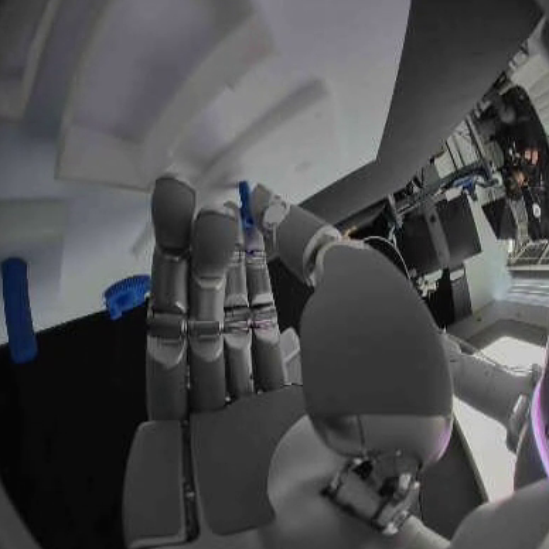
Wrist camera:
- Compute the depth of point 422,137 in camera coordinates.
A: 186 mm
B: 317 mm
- A
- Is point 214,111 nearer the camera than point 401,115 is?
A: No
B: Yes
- B
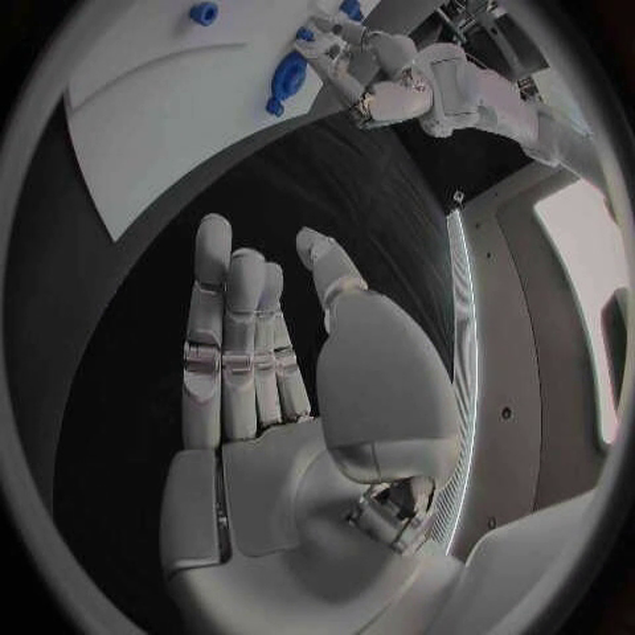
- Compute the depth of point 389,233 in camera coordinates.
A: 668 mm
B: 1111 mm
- B
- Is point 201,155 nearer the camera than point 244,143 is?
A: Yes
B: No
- A
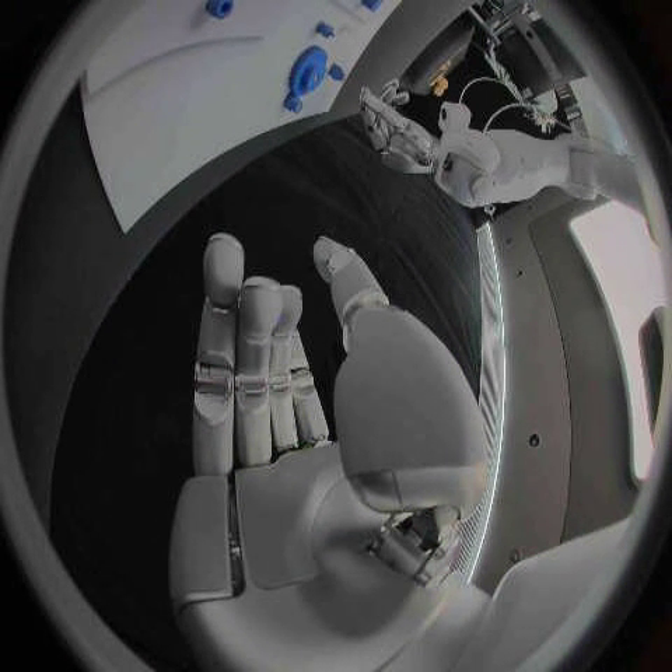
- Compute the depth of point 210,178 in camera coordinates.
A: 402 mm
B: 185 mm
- B
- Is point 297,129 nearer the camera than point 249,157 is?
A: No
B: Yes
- A
